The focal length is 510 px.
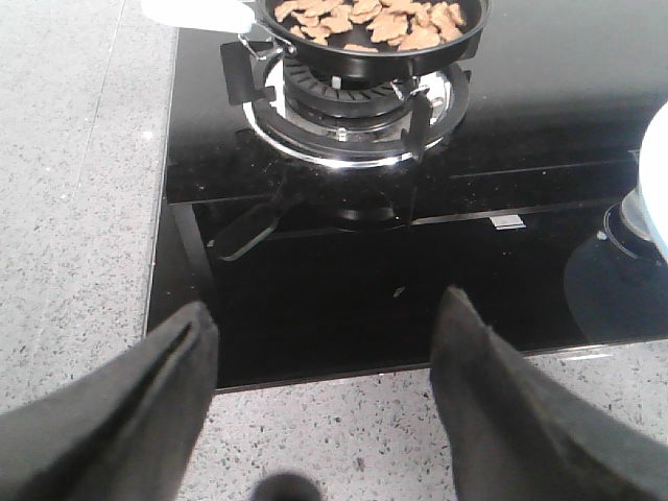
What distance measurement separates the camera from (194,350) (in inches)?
3.83

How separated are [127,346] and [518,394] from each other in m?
0.255

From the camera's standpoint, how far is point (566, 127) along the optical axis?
0.403 meters

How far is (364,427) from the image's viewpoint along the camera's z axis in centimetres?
25.8

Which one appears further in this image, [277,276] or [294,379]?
[277,276]

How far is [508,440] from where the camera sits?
0.271 ft

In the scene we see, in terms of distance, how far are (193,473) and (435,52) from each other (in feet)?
0.880

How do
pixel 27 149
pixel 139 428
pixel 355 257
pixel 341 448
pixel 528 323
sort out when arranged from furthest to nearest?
pixel 27 149
pixel 355 257
pixel 528 323
pixel 341 448
pixel 139 428

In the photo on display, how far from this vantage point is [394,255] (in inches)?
12.79

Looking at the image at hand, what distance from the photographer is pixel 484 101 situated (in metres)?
0.426

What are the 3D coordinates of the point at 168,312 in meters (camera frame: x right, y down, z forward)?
(-0.097, 0.050, 0.299)

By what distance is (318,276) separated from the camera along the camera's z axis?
315mm

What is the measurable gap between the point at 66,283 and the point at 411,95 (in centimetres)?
24.7

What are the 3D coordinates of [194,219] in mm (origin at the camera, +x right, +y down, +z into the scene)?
(-94, -5, 345)

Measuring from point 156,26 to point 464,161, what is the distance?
33.7 cm

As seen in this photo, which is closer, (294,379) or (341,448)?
(341,448)

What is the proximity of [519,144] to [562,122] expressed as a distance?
46 mm

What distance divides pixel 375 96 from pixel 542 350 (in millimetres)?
206

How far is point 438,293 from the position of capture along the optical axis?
30.6cm

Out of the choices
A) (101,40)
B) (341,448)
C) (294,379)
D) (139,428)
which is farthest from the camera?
(101,40)

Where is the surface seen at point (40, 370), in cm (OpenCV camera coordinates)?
(-15.9, 7.7, 27.9)

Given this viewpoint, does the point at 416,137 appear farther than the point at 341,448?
Yes

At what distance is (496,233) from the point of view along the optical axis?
1.101 feet
